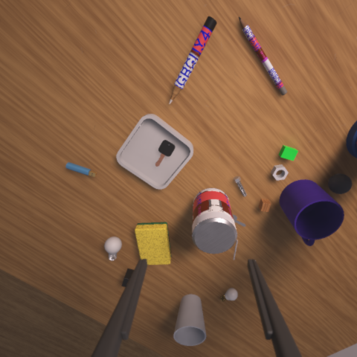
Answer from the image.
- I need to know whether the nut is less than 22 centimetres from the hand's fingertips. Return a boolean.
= False
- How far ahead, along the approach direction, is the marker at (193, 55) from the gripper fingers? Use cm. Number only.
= 27.9
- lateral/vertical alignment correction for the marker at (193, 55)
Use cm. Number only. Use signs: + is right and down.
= (-0.6, -12.5)
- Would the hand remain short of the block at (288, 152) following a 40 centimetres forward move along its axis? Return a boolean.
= False
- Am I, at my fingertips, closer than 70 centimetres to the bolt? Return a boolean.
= True
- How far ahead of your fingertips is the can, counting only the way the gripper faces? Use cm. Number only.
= 18.3
